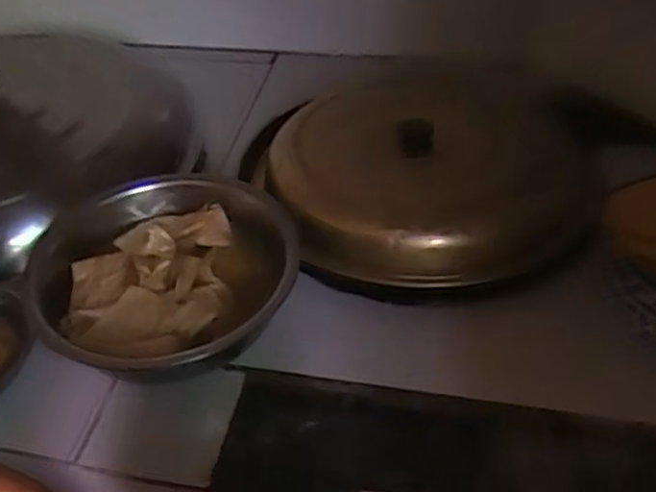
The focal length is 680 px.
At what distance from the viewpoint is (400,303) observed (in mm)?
743

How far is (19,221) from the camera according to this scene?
2.697 feet

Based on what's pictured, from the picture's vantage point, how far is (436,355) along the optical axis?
74.2cm

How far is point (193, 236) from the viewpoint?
2.532 feet

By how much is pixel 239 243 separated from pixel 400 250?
0.588 ft

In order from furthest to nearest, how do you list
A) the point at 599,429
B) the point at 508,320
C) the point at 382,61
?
the point at 382,61
the point at 508,320
the point at 599,429

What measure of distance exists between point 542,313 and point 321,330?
0.773ft

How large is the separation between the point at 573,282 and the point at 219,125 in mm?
801

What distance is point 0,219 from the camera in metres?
0.82

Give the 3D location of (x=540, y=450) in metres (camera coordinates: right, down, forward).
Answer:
(0.195, 0.188, 0.638)

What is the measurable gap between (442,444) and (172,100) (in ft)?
2.14

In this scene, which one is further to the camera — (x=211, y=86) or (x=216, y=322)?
(x=211, y=86)

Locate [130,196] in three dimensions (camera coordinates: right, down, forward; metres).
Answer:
(-0.238, -0.060, 0.802)

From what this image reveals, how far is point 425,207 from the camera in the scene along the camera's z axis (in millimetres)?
752

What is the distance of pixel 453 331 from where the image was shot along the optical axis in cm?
73.6

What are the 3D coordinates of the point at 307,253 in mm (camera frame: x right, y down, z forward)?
(-23, 8, 762)

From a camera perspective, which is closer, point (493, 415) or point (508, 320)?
point (493, 415)

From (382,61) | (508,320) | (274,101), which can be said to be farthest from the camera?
(274,101)

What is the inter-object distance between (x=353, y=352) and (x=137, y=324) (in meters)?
0.24

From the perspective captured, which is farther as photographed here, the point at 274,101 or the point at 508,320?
the point at 274,101

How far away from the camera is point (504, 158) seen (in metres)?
0.83

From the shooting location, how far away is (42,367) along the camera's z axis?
2.206 feet

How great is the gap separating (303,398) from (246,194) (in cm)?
24.0
